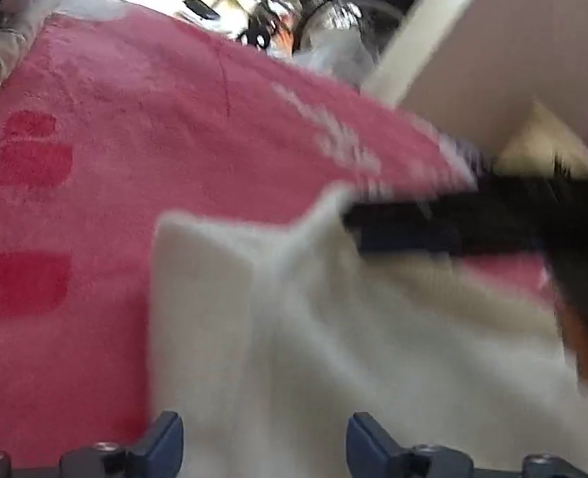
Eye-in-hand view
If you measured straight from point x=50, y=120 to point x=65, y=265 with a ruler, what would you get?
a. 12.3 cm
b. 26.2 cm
a. 12.3 cm
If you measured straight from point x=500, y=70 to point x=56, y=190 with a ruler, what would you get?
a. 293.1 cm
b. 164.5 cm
b. 164.5 cm
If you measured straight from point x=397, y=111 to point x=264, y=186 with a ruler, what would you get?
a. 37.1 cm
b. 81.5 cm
a. 37.1 cm
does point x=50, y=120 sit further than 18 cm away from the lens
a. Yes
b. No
a. Yes
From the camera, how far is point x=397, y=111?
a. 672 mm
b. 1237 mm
a. 672 mm
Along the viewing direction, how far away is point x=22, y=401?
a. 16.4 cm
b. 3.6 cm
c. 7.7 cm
a. 16.4 cm
